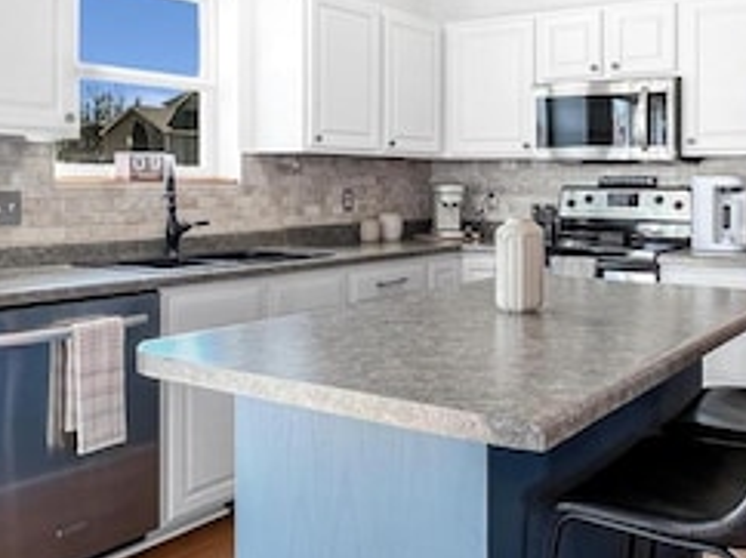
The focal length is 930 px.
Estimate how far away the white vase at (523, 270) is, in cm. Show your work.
Edges: (520, 216), (520, 314)
Physical size ≈ 23.6 cm
Size in the image = 314 − 216 = 98 px
Depth = focal length × physical size ÷ size in the image = 930 × 23.6 ÷ 98 = 224.0 cm
